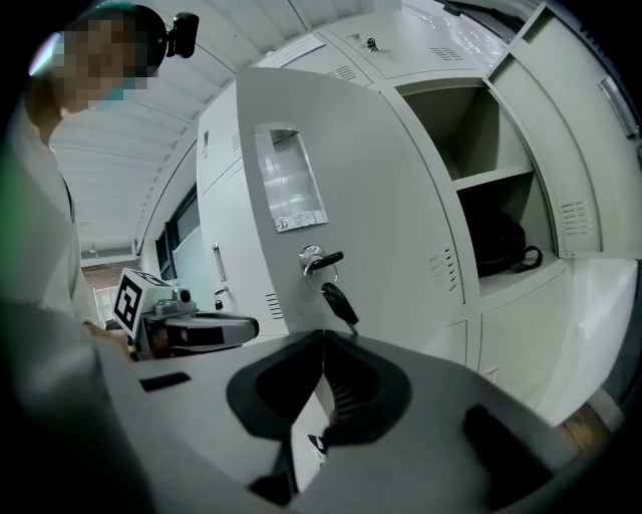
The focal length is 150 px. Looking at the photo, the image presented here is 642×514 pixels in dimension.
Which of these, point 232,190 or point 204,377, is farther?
point 232,190

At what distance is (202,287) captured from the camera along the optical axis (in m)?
1.691

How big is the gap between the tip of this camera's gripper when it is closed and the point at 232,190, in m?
0.382

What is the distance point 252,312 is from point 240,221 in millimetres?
222

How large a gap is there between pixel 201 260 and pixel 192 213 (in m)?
0.803

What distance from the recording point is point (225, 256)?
359 mm

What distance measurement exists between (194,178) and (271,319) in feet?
7.684

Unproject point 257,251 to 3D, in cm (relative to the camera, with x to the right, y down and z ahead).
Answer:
(-13.8, -1.2, 31.3)

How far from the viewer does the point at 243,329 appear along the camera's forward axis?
0.148 metres

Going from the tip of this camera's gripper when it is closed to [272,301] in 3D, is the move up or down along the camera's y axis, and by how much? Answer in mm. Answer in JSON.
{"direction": "down", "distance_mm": 44}

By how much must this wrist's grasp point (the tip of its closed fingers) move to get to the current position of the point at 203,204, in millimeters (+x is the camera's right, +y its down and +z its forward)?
(-363, -219, 285)

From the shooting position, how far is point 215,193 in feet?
1.190

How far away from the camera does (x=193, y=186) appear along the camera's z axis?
5.386 feet

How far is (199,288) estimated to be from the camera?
1.729 meters

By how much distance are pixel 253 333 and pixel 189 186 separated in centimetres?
256.4

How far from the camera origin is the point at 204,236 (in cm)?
39.8

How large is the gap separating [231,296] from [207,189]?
333 millimetres

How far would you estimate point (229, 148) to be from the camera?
334 millimetres

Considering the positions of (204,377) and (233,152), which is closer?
(204,377)

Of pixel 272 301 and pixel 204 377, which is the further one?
pixel 272 301

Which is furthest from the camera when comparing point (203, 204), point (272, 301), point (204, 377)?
point (203, 204)

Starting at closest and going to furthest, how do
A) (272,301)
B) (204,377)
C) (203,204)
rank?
(204,377), (272,301), (203,204)

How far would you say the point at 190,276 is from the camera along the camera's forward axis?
1.811 m

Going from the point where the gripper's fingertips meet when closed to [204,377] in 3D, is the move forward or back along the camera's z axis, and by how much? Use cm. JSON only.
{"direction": "back", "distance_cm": 6.6}

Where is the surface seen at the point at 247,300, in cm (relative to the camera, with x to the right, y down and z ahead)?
(-18.3, 10.8, 34.5)

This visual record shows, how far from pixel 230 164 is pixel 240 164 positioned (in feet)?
0.150

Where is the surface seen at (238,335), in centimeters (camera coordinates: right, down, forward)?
(-9.1, 8.7, 14.4)
